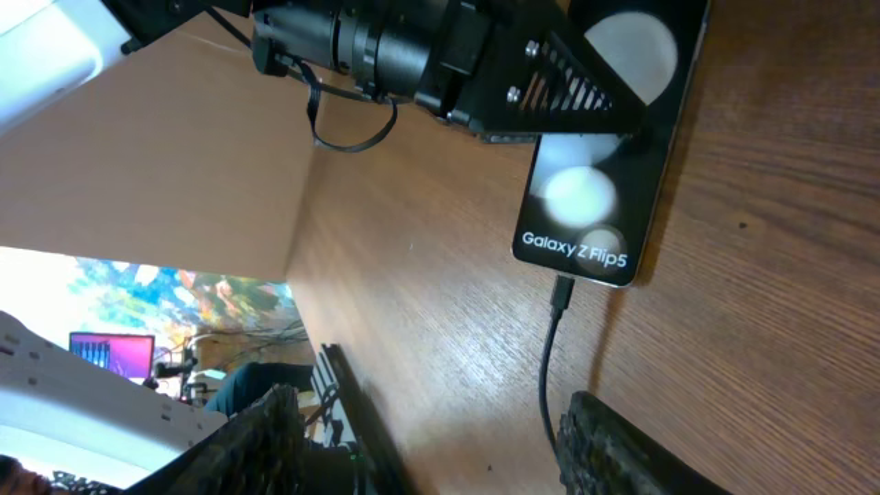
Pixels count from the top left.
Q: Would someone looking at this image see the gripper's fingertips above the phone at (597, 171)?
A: no
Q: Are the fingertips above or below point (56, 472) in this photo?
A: above
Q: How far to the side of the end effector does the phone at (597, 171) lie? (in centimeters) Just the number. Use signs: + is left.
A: -9
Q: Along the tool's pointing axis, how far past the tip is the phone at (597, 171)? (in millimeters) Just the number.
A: 188
